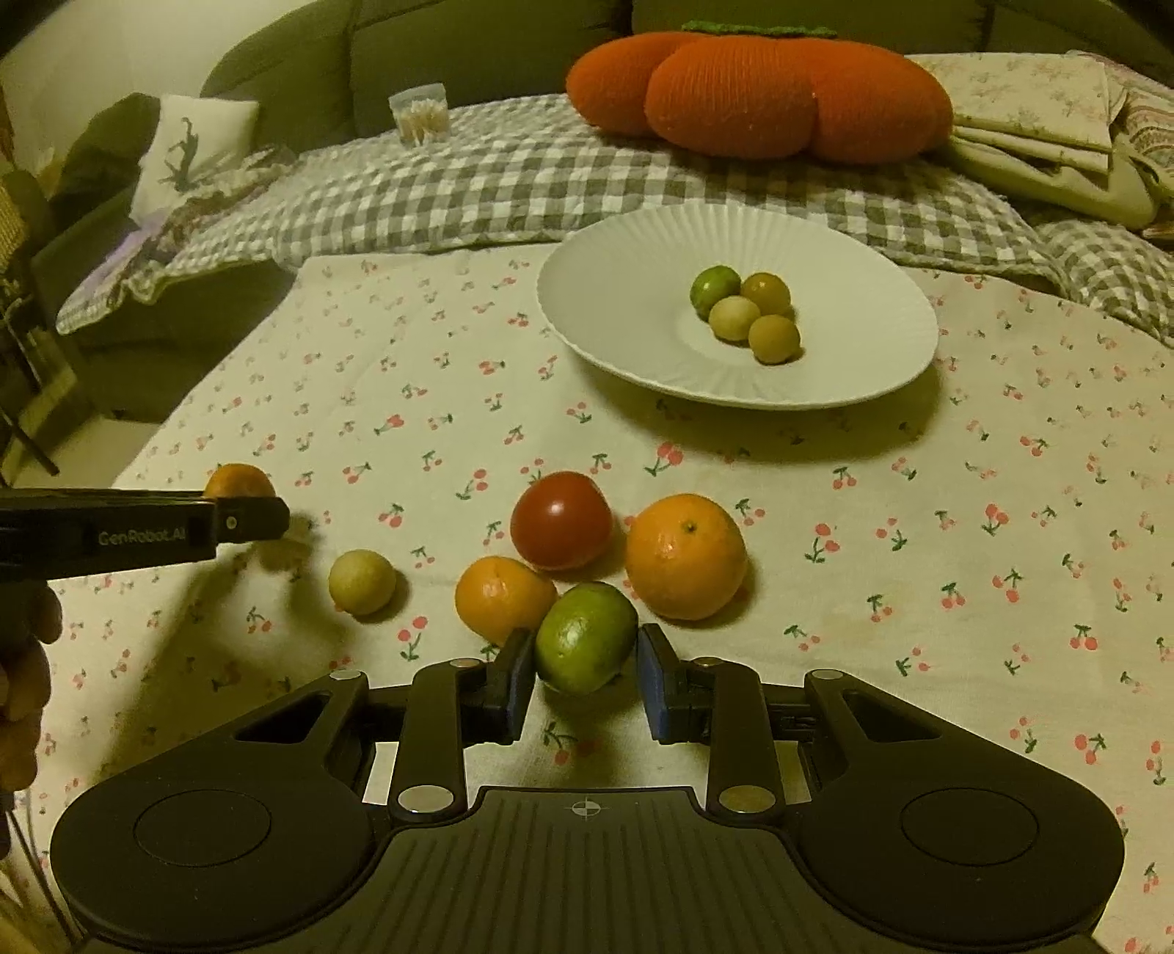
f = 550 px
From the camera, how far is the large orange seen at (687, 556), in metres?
0.17

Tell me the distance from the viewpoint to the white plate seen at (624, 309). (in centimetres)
29

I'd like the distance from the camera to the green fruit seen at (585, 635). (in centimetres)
13

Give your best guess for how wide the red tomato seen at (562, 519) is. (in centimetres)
4

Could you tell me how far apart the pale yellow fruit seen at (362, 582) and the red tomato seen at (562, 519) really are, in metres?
0.08

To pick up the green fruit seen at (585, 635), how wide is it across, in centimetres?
2

